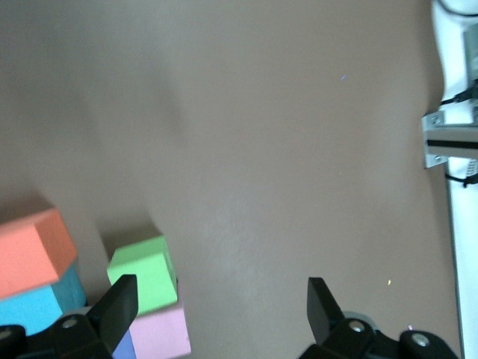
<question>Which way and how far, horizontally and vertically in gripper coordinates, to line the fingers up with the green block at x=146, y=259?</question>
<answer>left by 3.4 inches; down by 1.1 inches</answer>
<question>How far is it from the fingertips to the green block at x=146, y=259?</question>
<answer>6.3 inches</answer>
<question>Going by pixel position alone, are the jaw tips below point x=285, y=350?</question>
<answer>no</answer>
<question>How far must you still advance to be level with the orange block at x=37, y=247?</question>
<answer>4.2 inches</answer>
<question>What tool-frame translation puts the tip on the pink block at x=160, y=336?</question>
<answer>left by 3.1 inches; down by 4.8 inches; forward by 5.7 inches</answer>
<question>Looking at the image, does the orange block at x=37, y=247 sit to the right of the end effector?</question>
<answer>no</answer>
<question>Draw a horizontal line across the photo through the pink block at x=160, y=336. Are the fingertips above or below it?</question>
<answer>above</answer>
